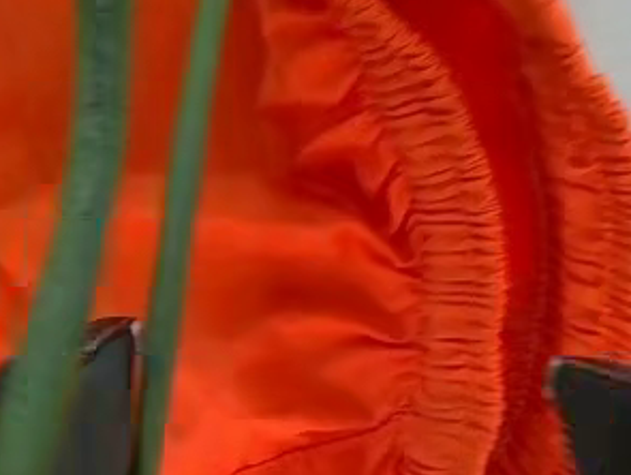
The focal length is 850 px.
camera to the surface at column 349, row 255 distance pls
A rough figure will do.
approx. 17 centimetres
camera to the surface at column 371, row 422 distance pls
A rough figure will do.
approx. 17 centimetres
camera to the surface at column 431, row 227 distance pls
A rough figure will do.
approx. 15 centimetres
